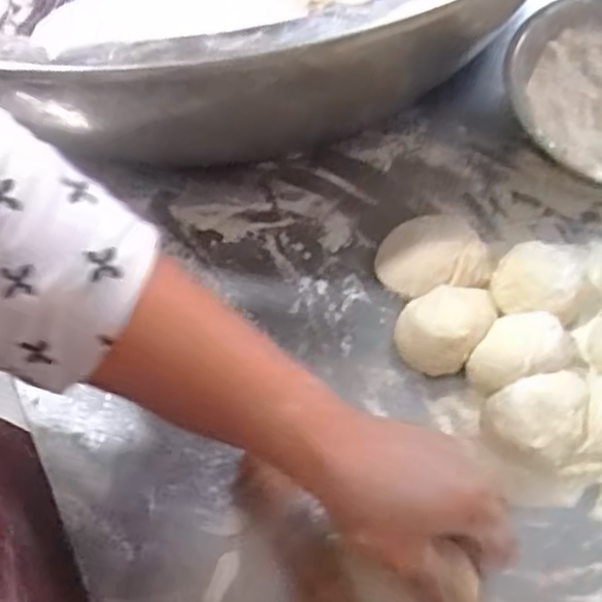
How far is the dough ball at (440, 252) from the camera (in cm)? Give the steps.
Opposite edges: (374, 259), (492, 259)
True span ≈ 7.6 cm
Span in pixels = 492 - 374 = 118 px
Focal length ≈ 710 px
Depth = focal length * true span / span in pixels = 710 * 7.6 / 118 = 45.7 cm
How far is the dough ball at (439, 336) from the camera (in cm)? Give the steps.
Opposite edges: (396, 319), (496, 319)
True span ≈ 6.1 cm
Span in pixels = 496 - 396 = 100 px
Depth = focal length * true span / span in pixels = 710 * 6.1 / 100 = 43.3 cm
